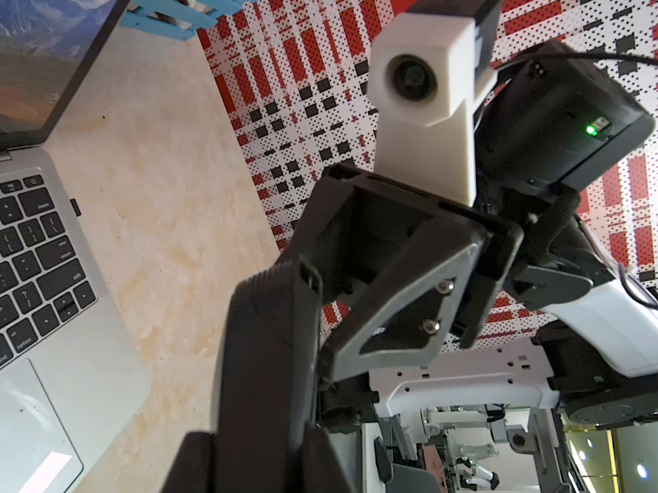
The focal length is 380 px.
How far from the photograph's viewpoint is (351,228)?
0.211 m

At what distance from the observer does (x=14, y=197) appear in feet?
0.746

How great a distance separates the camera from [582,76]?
21.6 cm

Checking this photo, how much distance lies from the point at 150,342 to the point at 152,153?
0.650 feet

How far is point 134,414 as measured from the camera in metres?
0.305

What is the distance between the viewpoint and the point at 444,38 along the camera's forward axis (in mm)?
151

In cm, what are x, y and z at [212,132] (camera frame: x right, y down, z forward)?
(-17.8, -16.4, 56.7)

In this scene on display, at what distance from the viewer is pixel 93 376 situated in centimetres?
26.5

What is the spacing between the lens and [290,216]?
0.781 m

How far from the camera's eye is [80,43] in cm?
21.0

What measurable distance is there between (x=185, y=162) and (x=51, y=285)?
264 millimetres

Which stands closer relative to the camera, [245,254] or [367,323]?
[367,323]

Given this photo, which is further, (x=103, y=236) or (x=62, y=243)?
(x=103, y=236)

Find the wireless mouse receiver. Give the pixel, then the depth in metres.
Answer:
(76, 206), 0.279 metres

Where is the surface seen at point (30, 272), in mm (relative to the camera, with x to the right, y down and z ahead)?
(-203, 17, 230)

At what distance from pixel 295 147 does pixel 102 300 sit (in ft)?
1.647

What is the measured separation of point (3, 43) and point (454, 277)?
0.795 feet

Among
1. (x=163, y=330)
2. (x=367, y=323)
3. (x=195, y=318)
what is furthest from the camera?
(x=195, y=318)
